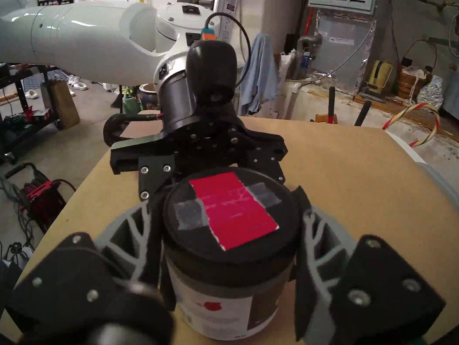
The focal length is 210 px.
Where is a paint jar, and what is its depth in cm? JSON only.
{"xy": [227, 289], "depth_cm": 8.1}
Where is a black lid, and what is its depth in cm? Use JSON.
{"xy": [246, 265], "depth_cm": 7.5}
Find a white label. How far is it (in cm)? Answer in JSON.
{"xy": [343, 41], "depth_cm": 117.2}
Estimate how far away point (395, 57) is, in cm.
129.3
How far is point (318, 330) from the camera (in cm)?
5.4
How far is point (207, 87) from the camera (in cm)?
13.7
